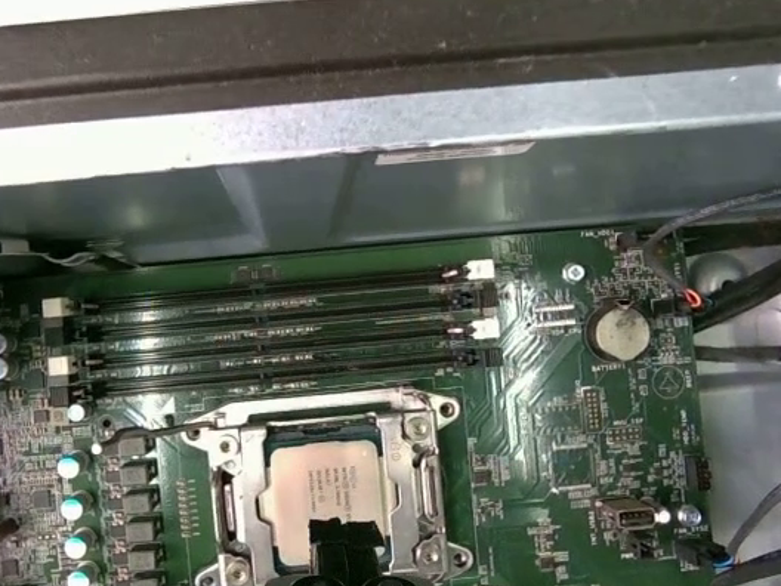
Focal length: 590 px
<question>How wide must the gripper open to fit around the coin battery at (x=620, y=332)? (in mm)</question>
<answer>Roughly 23 millimetres.</answer>
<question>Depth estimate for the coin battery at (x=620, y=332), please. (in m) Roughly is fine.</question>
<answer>Roughly 0.21 metres.</answer>
